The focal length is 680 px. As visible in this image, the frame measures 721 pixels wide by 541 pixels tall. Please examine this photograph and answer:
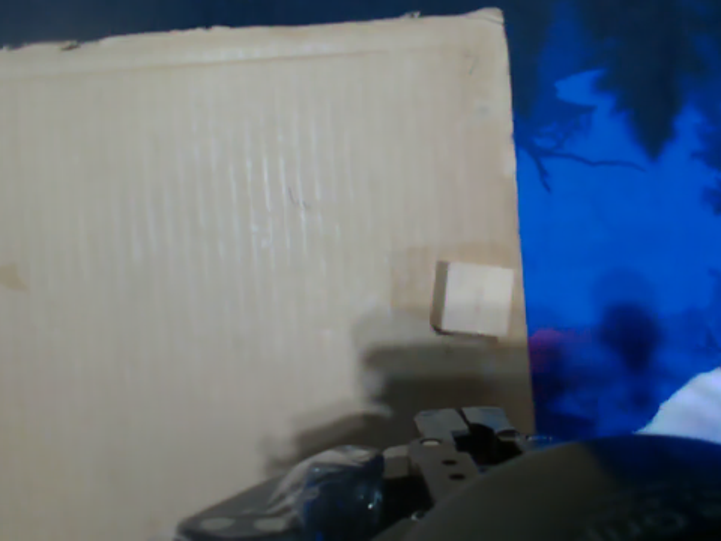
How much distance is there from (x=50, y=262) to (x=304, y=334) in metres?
0.122

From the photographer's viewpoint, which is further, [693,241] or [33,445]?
[693,241]

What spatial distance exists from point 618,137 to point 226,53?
7.51 inches

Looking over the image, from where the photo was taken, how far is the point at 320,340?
32.1 cm

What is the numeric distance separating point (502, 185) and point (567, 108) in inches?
1.93

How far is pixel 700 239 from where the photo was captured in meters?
0.335

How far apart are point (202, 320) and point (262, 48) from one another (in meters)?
0.130

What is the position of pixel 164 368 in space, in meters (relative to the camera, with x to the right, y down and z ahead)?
(-0.092, 0.046, 0.317)

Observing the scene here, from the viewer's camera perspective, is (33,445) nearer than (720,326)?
Yes

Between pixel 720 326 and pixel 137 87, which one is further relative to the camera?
pixel 720 326

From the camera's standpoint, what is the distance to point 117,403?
1.035 ft

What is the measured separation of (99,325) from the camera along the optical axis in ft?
1.031

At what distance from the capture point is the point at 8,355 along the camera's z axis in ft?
1.023

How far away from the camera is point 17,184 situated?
1.020 ft

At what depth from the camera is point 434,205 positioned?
1.059 feet

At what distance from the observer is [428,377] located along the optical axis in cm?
32.4

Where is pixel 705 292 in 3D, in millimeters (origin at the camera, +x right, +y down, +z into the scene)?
(167, 11, 335)

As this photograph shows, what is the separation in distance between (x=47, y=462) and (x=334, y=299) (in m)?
0.153

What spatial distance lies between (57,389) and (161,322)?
0.057 m

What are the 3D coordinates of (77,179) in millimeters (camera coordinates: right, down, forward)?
(-131, -42, 313)

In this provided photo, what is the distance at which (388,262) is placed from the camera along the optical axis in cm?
32.2
